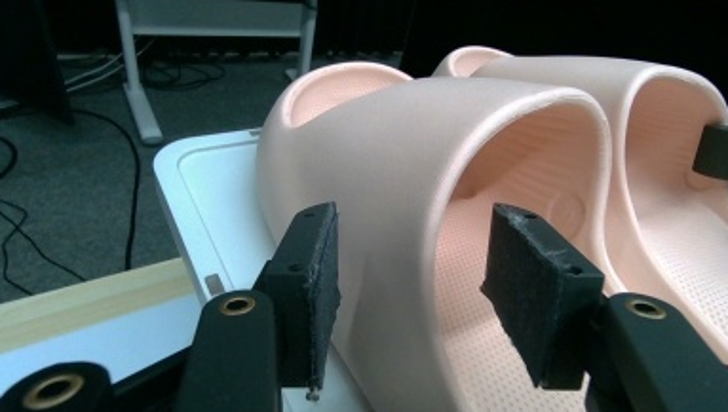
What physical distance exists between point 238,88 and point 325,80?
1.915 m

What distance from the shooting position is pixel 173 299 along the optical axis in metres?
0.321

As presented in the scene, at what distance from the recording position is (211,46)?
6.875 ft

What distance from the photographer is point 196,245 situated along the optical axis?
0.491 ft

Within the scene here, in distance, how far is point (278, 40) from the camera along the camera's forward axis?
7.301ft

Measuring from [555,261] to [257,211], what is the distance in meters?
0.126

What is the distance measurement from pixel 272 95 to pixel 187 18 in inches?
18.55

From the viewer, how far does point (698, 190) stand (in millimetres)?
194

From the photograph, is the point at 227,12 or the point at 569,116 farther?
the point at 227,12

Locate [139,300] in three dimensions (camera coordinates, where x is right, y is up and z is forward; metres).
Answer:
(-0.175, -0.075, 0.326)

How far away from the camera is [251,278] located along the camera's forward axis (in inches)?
5.68

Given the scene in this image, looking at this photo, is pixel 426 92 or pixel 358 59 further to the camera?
pixel 358 59

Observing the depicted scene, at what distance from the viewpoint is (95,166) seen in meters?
1.386

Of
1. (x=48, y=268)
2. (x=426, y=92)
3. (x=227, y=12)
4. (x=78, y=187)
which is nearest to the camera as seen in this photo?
(x=426, y=92)

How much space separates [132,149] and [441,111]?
1.618 m

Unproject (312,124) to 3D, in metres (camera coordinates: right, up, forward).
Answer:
(-0.018, 0.029, 0.145)

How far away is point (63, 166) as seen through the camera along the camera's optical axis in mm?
1355

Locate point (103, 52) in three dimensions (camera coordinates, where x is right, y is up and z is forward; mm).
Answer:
(-1125, 667, 1806)

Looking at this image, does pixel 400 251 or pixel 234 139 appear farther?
pixel 234 139

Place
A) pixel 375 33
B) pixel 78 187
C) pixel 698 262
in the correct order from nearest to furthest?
pixel 698 262 → pixel 78 187 → pixel 375 33

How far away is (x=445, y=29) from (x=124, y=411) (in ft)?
5.161

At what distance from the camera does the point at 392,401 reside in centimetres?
10.7

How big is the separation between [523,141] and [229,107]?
1828mm
